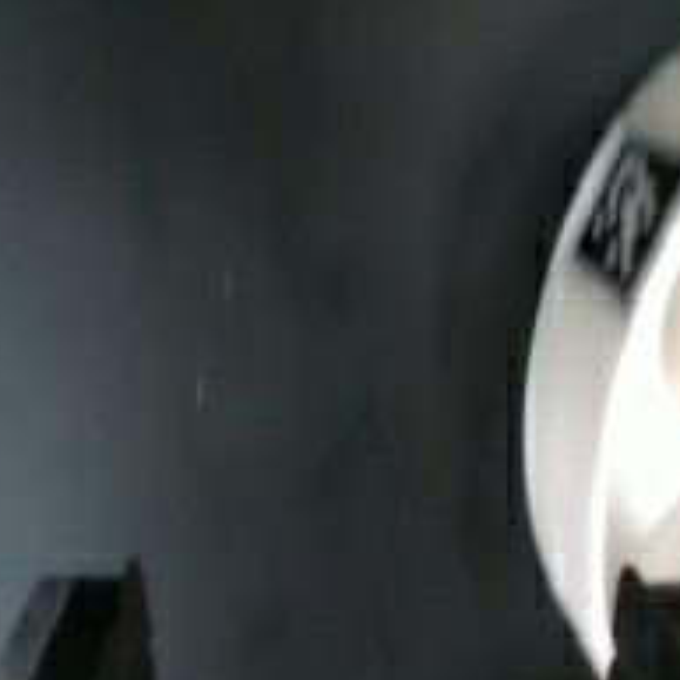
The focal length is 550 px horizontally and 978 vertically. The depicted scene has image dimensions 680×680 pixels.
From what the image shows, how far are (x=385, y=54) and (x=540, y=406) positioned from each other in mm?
64

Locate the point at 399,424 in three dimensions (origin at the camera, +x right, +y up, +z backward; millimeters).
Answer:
(16, -12, -145)

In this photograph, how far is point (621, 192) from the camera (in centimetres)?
12.9

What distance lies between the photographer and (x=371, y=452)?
0.145 metres

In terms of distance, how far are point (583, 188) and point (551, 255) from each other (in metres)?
0.012

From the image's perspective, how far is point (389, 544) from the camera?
0.150m

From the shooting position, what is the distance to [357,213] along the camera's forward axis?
0.133m

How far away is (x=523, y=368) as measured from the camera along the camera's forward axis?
0.149 metres

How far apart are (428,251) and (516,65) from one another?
1.28 inches

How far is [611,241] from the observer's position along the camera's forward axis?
12.8 centimetres

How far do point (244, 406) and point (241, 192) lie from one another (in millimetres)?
30

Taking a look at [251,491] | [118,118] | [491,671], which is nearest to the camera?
[118,118]

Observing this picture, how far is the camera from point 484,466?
15.2 centimetres

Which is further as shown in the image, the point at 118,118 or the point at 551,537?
the point at 551,537

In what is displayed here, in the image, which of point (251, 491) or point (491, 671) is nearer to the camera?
point (251, 491)

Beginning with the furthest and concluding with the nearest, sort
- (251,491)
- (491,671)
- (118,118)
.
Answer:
1. (491,671)
2. (251,491)
3. (118,118)

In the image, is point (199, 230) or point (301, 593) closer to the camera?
point (199, 230)

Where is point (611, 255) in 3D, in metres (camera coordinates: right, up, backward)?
(0.062, 0.011, -0.127)

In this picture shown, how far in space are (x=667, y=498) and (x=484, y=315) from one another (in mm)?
61

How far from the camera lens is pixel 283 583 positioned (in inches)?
5.75

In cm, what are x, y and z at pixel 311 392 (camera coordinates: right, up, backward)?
(-0.7, -0.7, -13.8)

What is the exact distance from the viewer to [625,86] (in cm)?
14.0

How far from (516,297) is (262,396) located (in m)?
0.067
